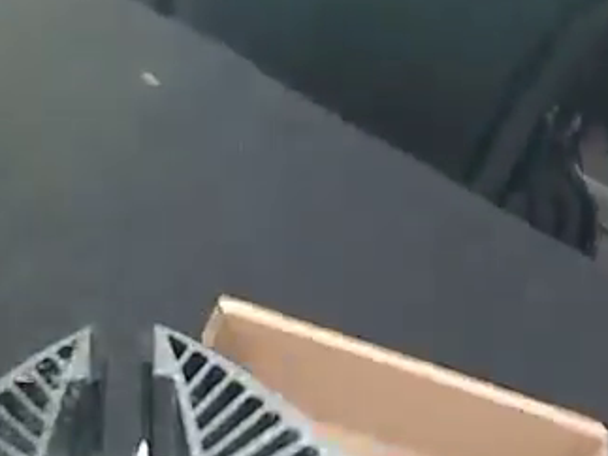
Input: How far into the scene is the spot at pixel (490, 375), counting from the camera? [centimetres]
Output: 39.0 centimetres
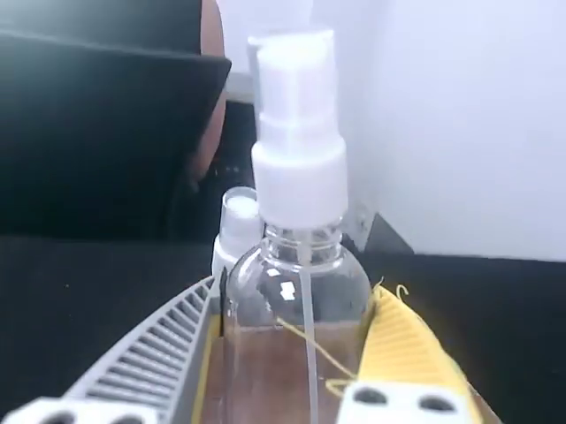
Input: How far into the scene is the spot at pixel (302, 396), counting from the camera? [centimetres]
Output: 10.4 centimetres
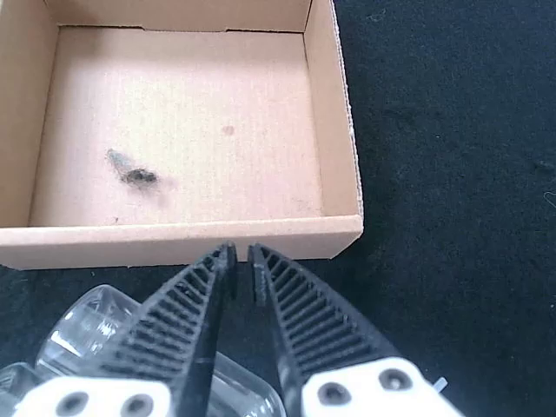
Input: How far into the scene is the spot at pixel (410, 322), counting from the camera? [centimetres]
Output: 19.4 centimetres
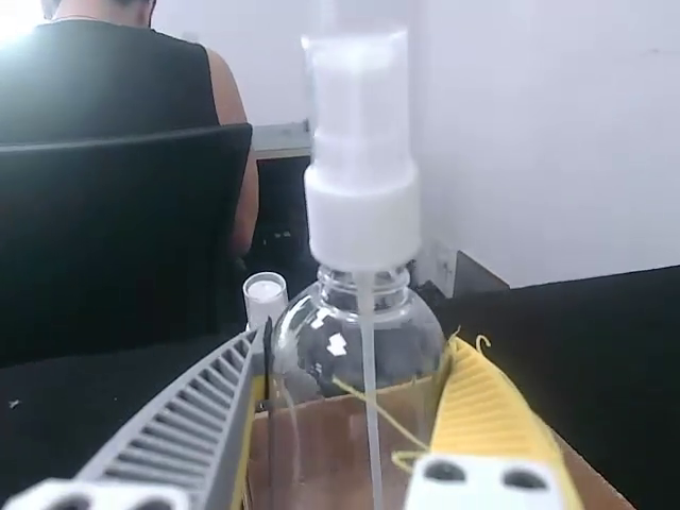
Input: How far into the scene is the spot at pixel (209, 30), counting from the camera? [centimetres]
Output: 168.3 centimetres
